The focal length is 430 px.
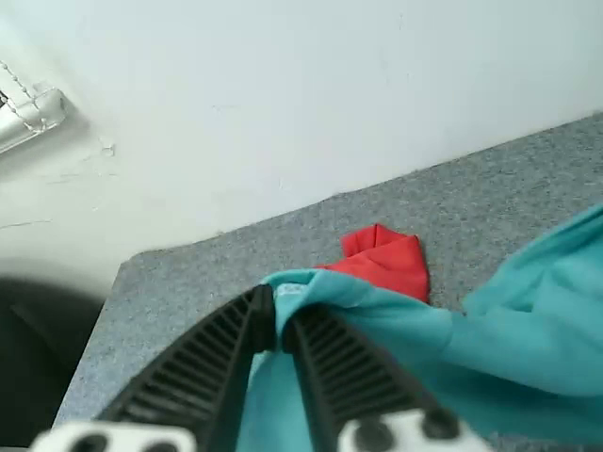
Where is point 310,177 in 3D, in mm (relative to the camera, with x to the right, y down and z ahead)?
(22, -57, 534)

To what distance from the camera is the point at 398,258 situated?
0.397 m

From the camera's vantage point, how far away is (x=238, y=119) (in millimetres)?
471

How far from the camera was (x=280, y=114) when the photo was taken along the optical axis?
47.2 cm

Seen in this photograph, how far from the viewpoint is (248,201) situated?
558 mm

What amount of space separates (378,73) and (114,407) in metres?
0.429

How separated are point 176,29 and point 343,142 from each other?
213 mm

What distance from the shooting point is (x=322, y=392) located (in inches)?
3.55

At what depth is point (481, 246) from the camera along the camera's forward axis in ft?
1.274

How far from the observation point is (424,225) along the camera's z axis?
16.50 inches

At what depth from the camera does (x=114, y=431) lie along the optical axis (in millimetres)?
73

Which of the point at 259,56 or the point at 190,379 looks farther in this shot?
the point at 259,56

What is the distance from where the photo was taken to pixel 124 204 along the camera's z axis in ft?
1.798

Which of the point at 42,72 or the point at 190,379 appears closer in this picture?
the point at 190,379

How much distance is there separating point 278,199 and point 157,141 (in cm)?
16.3

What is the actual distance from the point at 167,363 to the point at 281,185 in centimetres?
45.2

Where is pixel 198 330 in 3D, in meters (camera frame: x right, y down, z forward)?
(-0.024, 0.027, 0.107)

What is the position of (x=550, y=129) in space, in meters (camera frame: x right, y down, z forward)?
(0.264, -0.096, 0.442)

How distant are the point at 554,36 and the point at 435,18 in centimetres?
12.7

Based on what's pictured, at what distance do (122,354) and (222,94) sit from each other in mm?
300
